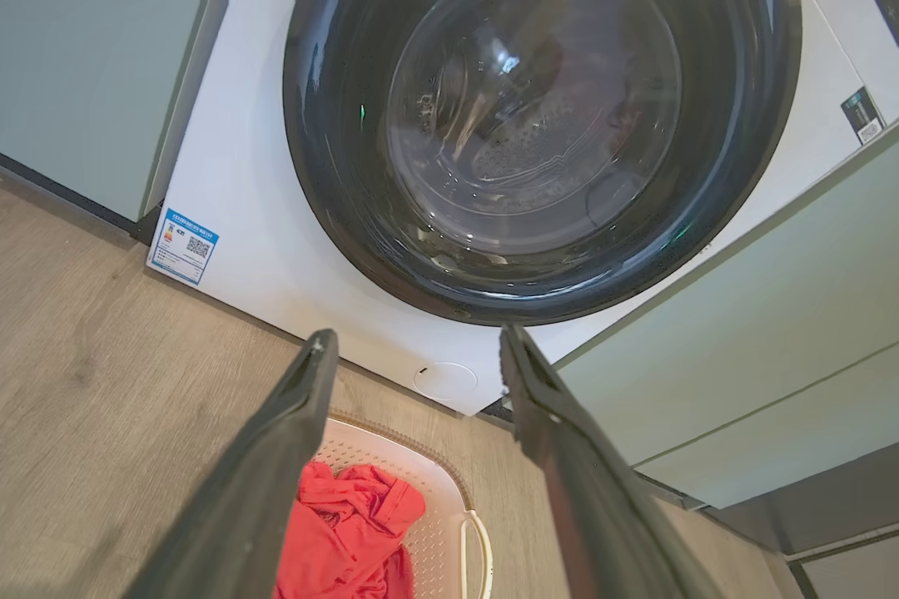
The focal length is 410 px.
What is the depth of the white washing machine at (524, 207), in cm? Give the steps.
Physical span ≈ 74.4 cm
Edge pixels: (163, 207), (782, 207)
Span in pixels = 782 − 163 = 619 px
Distance from the camera = focal length × physical span / span in pixels = 410 × 74.4 / 619 = 49.3 cm
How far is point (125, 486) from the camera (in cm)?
42.5
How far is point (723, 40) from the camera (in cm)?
34.2
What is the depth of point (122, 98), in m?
0.420
